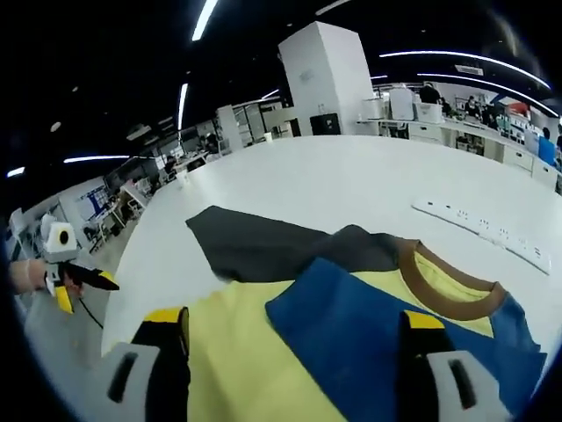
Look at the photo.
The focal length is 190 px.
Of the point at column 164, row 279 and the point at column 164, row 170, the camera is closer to the point at column 164, row 279.
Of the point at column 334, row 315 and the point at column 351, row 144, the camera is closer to the point at column 334, row 315.
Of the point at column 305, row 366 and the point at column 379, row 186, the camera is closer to the point at column 305, row 366.
